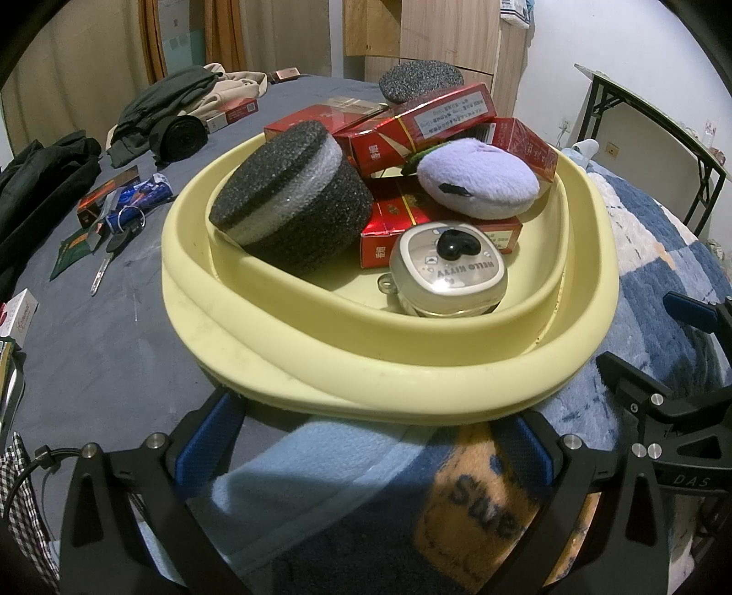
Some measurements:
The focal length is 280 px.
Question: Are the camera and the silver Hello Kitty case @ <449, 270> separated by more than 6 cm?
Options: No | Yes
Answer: Yes

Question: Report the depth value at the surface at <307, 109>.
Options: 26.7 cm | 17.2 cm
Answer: 17.2 cm

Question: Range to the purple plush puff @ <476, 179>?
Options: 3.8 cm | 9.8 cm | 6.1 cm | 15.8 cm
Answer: 9.8 cm

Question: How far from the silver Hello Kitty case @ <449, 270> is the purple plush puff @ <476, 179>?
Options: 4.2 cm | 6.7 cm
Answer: 4.2 cm

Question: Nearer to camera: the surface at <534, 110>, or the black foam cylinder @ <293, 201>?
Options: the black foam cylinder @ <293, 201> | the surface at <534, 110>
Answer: the black foam cylinder @ <293, 201>

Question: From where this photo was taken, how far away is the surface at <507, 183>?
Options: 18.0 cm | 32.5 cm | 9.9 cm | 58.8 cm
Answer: 9.9 cm

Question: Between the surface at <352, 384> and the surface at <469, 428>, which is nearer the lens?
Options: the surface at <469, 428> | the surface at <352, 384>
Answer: the surface at <352, 384>

